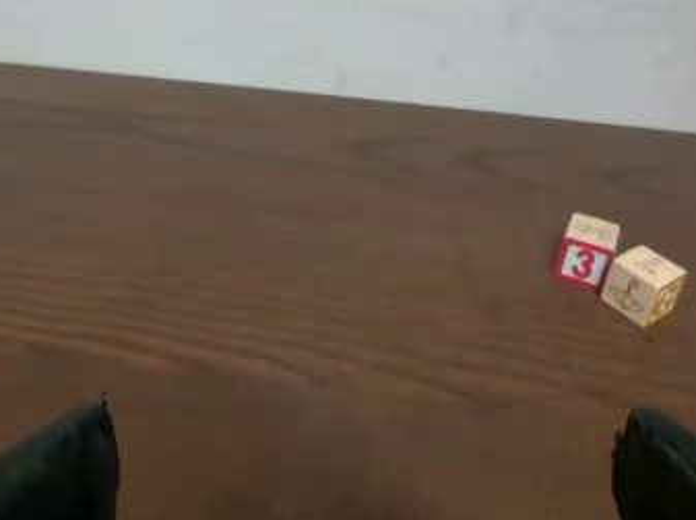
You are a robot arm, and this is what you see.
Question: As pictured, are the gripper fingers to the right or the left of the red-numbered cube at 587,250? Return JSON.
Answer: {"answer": "left"}

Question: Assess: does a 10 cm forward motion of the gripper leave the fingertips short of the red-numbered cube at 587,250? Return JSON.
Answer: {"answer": true}

